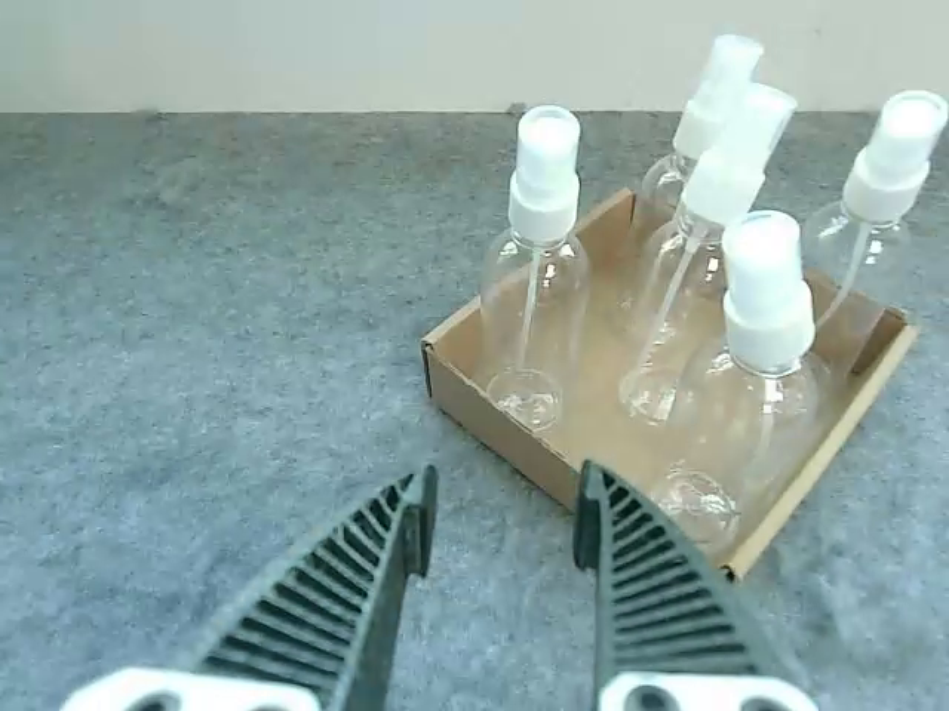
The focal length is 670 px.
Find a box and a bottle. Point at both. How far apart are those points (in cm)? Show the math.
Box: pixel (549, 458), depth: about 25.7 cm
Bottle: pixel (536, 285), depth: about 24.5 cm
Difference in the image plane: about 6.6 cm
Depth difference = 25.7 - 24.5 = 1.2 cm
Total distance = sqrt(difference in the image plane^2 + depth difference^2) = sqrt(6.6^2 + 1.2^2) = 6.7 cm
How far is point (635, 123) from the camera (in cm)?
45.8
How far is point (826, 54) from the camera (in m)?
0.446
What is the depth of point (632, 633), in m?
0.087
